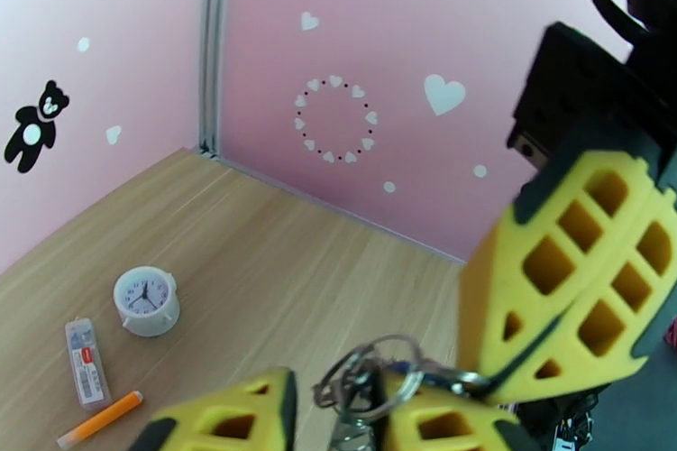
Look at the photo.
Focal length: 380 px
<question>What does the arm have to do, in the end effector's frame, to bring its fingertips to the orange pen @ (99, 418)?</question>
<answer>Left: 0.259 m, down: 0.265 m and forward: 0.090 m.</answer>
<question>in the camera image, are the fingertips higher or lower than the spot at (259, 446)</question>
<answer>Higher.</answer>
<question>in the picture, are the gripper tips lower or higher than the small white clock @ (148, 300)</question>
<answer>Lower.</answer>
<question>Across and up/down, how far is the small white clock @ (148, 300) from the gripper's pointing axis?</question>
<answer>Left: 0.237 m and down: 0.228 m.</answer>
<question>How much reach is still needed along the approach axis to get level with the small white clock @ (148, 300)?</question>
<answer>0.259 m.</answer>
